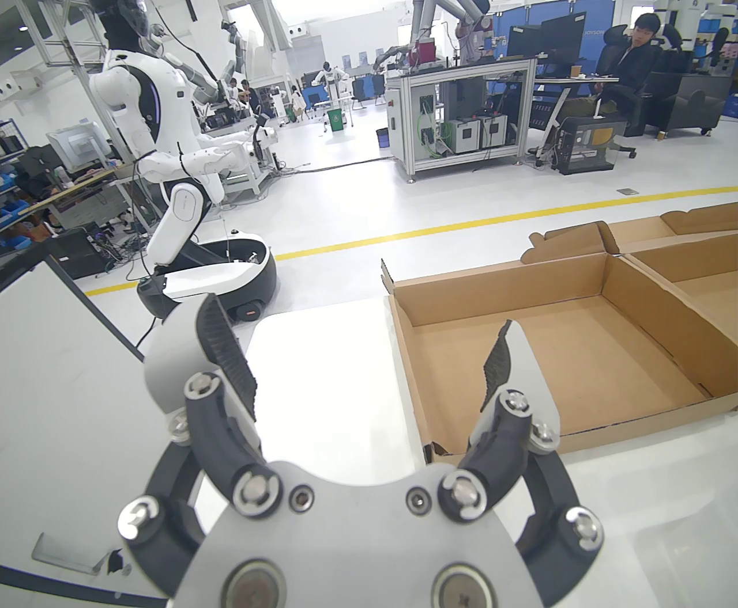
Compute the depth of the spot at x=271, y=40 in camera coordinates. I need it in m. Roughly 4.628 meters
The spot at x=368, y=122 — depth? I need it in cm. Roughly 511.2 centimeters
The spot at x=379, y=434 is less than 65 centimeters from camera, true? Yes
